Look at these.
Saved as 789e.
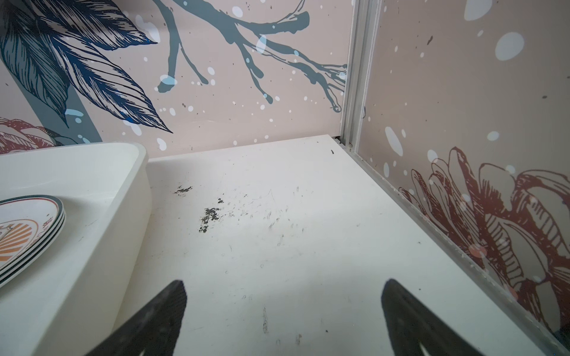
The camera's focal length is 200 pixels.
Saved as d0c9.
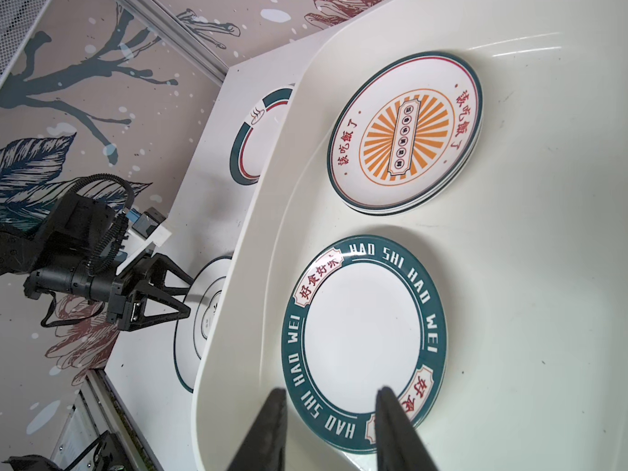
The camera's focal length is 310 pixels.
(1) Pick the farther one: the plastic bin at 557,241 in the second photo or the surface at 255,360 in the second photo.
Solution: the surface at 255,360 in the second photo
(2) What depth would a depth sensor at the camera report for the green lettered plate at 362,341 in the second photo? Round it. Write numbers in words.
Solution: thirty centimetres
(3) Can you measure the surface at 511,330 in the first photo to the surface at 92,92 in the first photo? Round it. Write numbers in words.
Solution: sixty-seven centimetres
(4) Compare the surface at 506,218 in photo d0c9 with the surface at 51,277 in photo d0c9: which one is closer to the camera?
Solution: the surface at 506,218 in photo d0c9
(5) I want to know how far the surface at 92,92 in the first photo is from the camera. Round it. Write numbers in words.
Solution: thirty-nine centimetres
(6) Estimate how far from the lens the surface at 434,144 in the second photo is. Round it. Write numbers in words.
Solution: thirty centimetres
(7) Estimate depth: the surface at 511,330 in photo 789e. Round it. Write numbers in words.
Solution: seventeen centimetres
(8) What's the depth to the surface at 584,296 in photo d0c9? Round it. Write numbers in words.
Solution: twenty-one centimetres
